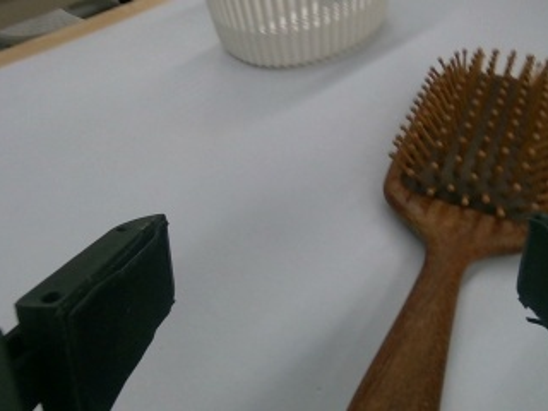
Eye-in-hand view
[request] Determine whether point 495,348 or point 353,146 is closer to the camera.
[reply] point 495,348
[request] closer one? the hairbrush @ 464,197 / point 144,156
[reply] hairbrush @ 464,197
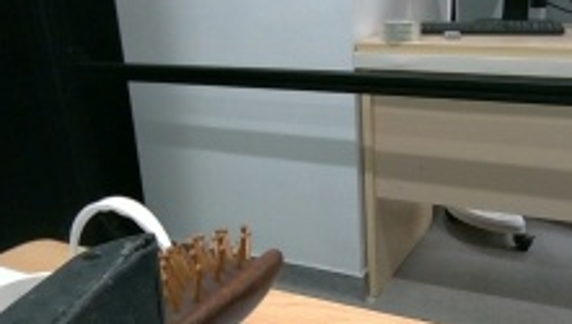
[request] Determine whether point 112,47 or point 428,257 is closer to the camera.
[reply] point 112,47
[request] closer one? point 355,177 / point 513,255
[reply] point 355,177
